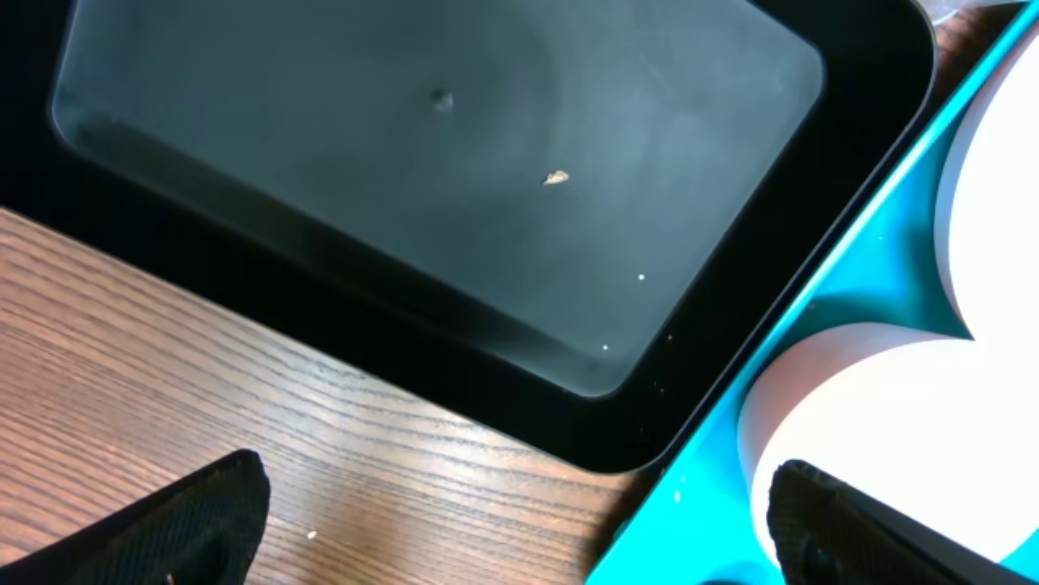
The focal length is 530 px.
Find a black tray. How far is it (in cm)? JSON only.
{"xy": [596, 400], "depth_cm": 23.6}
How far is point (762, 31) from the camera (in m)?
0.188
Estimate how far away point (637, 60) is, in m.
0.190
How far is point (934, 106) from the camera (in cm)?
19.5
